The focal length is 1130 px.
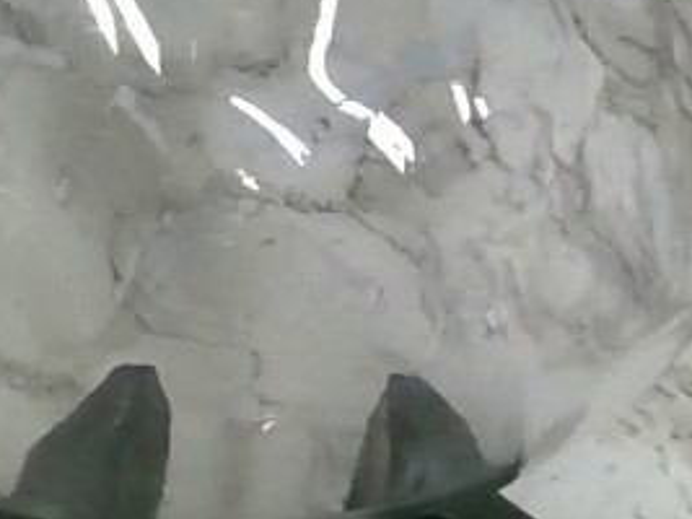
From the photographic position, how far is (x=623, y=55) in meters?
0.226

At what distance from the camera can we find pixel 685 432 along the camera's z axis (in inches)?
9.92

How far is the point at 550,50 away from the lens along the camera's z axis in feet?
0.729

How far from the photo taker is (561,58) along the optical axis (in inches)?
8.78

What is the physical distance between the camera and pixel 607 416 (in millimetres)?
249

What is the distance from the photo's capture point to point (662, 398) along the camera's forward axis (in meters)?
0.251

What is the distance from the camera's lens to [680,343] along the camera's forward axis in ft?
0.818
